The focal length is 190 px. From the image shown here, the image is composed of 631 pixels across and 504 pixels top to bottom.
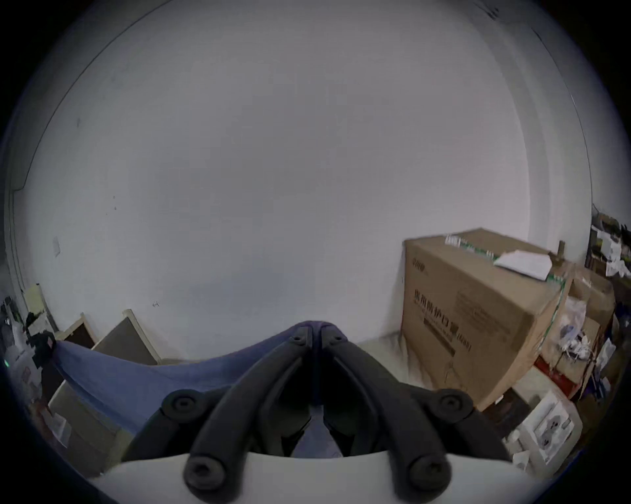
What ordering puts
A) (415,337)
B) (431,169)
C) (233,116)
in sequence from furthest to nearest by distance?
(415,337), (431,169), (233,116)

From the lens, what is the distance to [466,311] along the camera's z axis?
407 millimetres

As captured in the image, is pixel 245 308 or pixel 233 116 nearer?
pixel 233 116

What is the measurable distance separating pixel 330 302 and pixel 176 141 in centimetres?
95.5

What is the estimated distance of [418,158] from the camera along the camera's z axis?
2.097 ft

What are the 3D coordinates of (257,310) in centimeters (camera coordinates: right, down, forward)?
(-25.4, 25.9, 77.4)

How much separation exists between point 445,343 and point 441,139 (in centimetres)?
84.5

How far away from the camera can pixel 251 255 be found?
27.62 inches

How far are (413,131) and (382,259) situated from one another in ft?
1.871

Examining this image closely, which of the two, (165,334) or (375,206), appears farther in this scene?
(165,334)

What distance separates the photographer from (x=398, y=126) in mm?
592

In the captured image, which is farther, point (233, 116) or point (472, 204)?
point (472, 204)

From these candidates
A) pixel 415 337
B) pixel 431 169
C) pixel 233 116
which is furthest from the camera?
pixel 415 337

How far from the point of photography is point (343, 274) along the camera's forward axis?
0.762 metres

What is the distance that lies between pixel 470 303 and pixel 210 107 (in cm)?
111.2

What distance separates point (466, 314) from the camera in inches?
16.09

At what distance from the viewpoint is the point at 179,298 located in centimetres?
72.2

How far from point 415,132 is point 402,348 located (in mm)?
982

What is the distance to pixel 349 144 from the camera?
61.0 centimetres

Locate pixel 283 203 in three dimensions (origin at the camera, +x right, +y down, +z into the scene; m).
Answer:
(-0.115, -0.177, 0.657)

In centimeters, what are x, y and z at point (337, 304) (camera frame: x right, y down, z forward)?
(9.8, 23.2, 80.2)

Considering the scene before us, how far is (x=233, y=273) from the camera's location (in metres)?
0.714

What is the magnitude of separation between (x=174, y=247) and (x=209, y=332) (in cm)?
45.1
